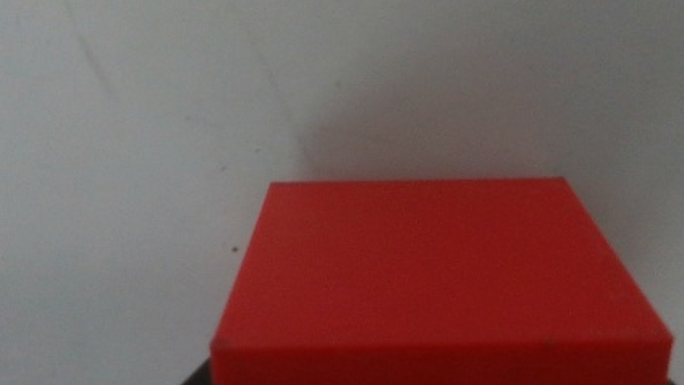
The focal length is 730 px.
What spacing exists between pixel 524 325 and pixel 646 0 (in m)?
0.065

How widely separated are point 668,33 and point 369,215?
0.191 feet

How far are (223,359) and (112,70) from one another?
6.1 cm

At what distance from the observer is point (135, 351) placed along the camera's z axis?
13.3 cm

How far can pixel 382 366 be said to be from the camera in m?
0.082

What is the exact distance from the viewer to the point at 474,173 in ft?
0.408

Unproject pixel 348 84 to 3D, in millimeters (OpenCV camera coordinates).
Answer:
(1, -18, 121)

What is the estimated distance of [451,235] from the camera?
104mm

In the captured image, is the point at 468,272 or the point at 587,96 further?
the point at 587,96

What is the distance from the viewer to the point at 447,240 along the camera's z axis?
10.3 centimetres

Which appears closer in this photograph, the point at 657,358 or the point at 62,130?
the point at 657,358

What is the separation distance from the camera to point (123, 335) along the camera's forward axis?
0.132 metres

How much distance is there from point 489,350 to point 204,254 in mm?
63

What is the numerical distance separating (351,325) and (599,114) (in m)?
0.064

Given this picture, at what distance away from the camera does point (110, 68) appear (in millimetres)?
121

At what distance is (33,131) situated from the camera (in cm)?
12.4

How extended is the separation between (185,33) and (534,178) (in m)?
0.062

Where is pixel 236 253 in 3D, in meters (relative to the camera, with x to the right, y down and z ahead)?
(-0.018, 0.011, 0.128)

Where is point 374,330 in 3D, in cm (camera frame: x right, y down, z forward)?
(0.4, 1.6, 8.3)

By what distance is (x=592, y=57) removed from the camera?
120mm

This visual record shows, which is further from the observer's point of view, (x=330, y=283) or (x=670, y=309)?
(x=670, y=309)
